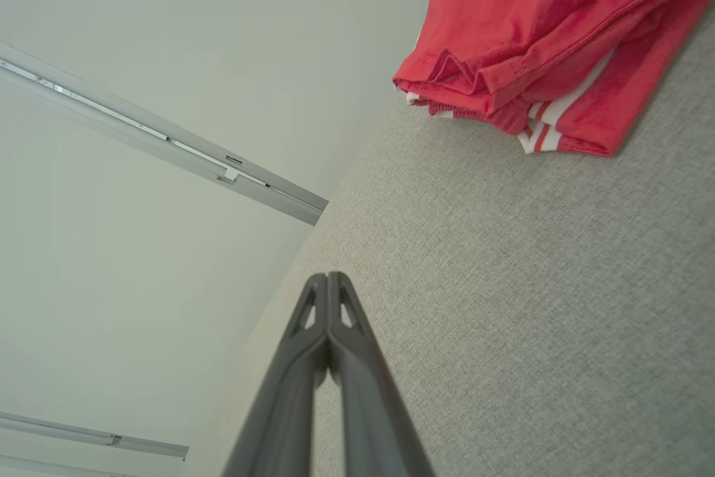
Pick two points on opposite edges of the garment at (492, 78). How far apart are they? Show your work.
Physical size: about 14.0 cm
Endpoints: (393, 78), (662, 78)
Size in pixels = 662 - 393 = 269 px
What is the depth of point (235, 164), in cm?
76.5
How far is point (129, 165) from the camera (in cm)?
73.1
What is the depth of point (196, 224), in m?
0.82
